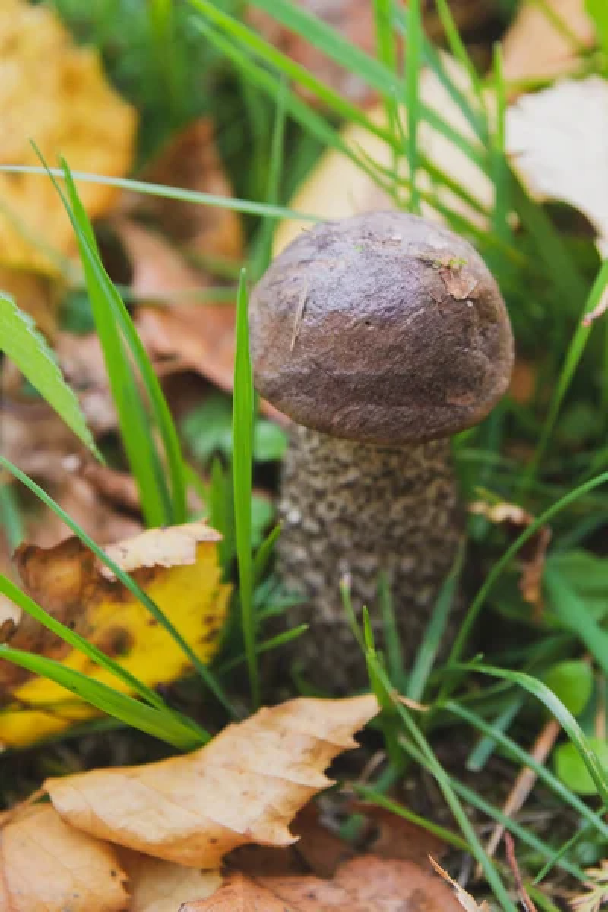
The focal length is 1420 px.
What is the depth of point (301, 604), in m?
0.30
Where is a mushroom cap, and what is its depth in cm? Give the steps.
Location: (380, 330)
Opposite edges: (250, 312), (511, 348)
Size in pixels = sqrt((511 - 250)^2 + (348 - 312)^2) = 263 px
Real size ≈ 4.7 cm
Depth = focal length * real size / size in pixels = 1420 * 4.7 / 263 = 25.4 cm
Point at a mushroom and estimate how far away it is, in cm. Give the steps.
Location: (373, 417)
Opposite edges: (350, 686), (391, 212)
Size in pixels = sqrt((391 - 350)^2 + (686 - 212)^2) = 476 px
Real size ≈ 8.6 cm
Depth = focal length * real size / size in pixels = 1420 * 8.6 / 476 = 25.7 cm
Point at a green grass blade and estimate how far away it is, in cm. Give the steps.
Location: (245, 482)
Opposite edges: (242, 272), (254, 707)
Size in pixels = sqrt((254 - 242)^2 + (707 - 272)^2) = 435 px
Real size ≈ 7.9 cm
Depth = focal length * real size / size in pixels = 1420 * 7.9 / 435 = 25.8 cm
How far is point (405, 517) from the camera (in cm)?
28.9
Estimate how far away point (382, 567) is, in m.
0.29
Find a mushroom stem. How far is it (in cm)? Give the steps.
Location: (364, 541)
Opposite edges: (336, 690), (382, 447)
Size in pixels = sqrt((382 - 336)^2 + (690 - 447)^2) = 247 px
Real size ≈ 5.1 cm
Depth = focal length * real size / size in pixels = 1420 * 5.1 / 247 = 29.3 cm
